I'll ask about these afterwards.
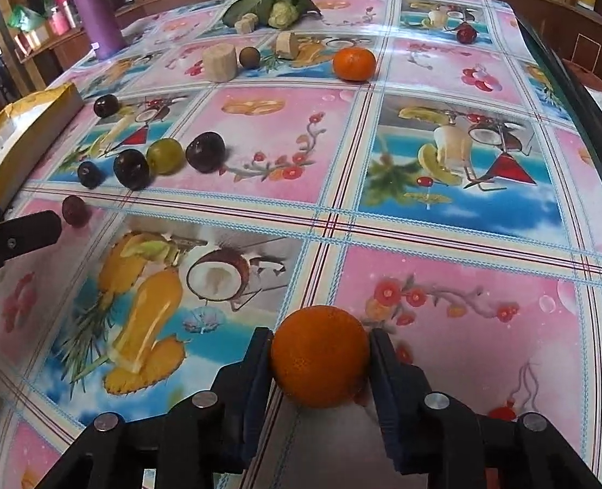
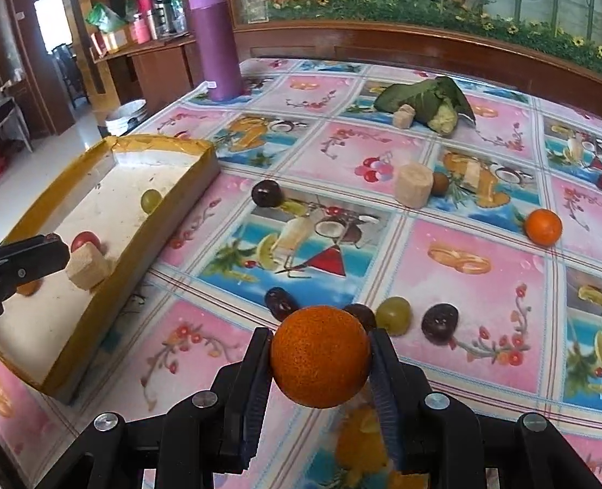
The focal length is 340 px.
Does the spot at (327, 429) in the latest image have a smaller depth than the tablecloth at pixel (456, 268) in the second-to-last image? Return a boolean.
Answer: False
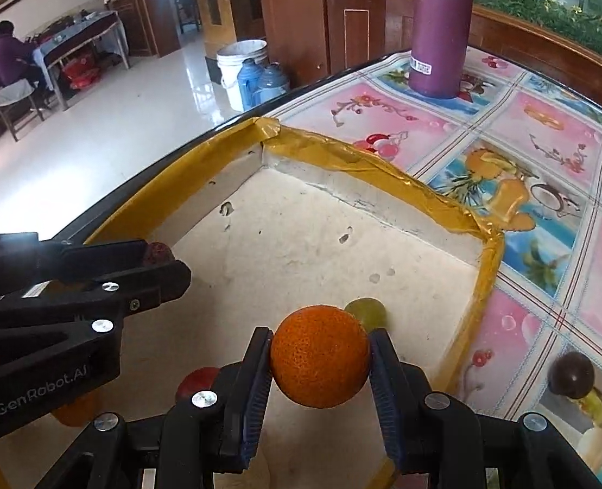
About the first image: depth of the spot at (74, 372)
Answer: 134 mm.
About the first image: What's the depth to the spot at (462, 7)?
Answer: 347 mm.
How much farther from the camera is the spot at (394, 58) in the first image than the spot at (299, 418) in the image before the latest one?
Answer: 105 mm.
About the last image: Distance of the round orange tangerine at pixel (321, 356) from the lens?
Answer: 96 mm.
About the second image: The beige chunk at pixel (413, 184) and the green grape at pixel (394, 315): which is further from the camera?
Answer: The beige chunk.
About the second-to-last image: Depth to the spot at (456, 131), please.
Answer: 381 mm.
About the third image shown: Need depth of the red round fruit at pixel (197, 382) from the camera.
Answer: 135 mm.
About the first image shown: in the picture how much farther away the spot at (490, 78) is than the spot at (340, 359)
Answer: 153 mm.
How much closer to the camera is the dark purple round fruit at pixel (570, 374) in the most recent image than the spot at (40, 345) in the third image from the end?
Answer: 26 mm.
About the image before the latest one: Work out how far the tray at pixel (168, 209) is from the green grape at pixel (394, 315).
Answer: 208 mm.
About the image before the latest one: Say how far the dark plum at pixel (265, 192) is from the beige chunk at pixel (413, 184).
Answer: 129 mm.
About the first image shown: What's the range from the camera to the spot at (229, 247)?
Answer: 169 mm.
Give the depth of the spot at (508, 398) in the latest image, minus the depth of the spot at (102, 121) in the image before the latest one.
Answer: -1905 mm.
